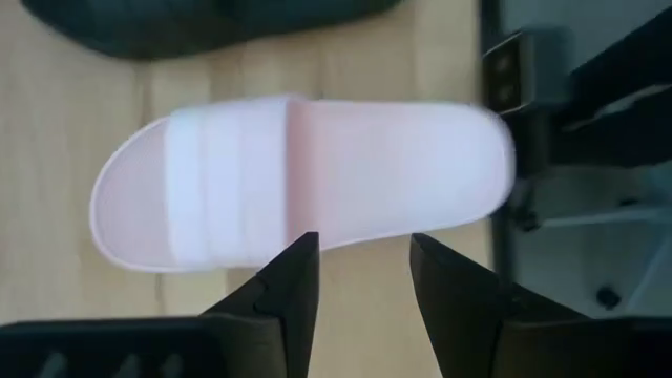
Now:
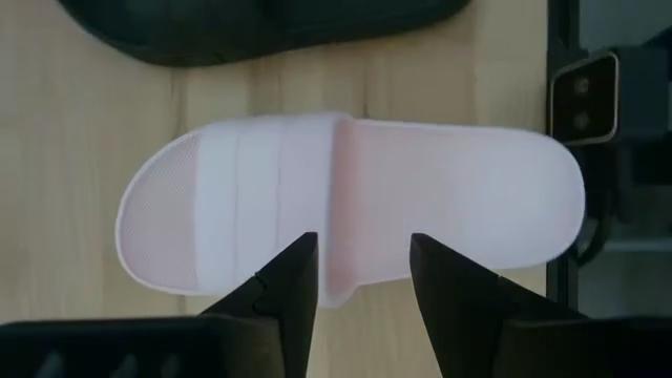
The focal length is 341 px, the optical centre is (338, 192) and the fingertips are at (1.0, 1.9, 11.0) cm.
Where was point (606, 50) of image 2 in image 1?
[513, 34]
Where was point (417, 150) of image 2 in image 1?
[368, 125]
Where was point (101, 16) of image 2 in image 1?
[65, 15]
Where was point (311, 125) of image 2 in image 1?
[266, 108]
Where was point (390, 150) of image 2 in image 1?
[343, 126]
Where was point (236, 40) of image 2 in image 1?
[196, 33]
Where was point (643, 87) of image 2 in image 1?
[546, 63]
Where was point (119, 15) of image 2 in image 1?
[82, 14]
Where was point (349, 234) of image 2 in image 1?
[310, 203]
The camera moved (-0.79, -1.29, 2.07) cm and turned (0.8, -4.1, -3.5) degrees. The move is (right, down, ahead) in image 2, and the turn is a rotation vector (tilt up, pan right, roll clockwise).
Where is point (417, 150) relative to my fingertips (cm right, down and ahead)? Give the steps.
Match in image 1: (368, 125)
Lens distortion: small
With the camera's turn undone = (368, 125) rotated by (-0.8, 4.1, 3.5) degrees = (397, 132)
Shift in x = 397 − 417 = -20 px
Pixels from centre = 397 − 338 = 59 px
Depth = (focal length × move right − pixels from centre × move ahead) / shift = (341 × (-0.79) − 59 × 2.07) / (-20) = (-269.39 − 122.13) / (-20) = -391.52 / (-20) = 19.6 cm
Right of the camera = (x − centre x) × depth / focal length = (417 − 338) × 19.6 / 341 = 4.5 cm
Down from the camera = (y − centre y) × depth / focal length = (150 − 192) × 19.6 / 341 = -2.4 cm
Offset = (right, down, depth) − fingertips = (4.5, -2.4, 19.6) − (1.0, 1.9, 11.0) = (3.5, -4.3, 8.6) cm
Between the fingers? no
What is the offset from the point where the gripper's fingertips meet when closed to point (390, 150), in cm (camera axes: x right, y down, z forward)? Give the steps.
Match in image 1: (343, 126)
Lens distortion: small
With the camera's turn undone = (343, 126) rotated by (-0.8, 4.1, 3.5) degrees = (371, 132)
Shift in x = 371 − 390 = -19 px
Pixels from centre = 371 − 338 = 33 px
Depth = (focal length × move right − pixels from centre × move ahead) / shift = (341 × (-0.79) − 33 × 2.07) / (-19) = (-269.39 − 68.31) / (-19) = -337.7 / (-19) = 17.8 cm
Right of the camera = (x − centre x) × depth / focal length = (390 − 338) × 17.8 / 341 = 2.7 cm
Down from the camera = (y − centre y) × depth / focal length = (150 − 192) × 17.8 / 341 = -2.2 cm
Offset = (right, down, depth) − fingertips = (2.7, -2.2, 17.8) − (1.0, 1.9, 11.0) = (1.7, -4.1, 6.8) cm
Between the fingers? no
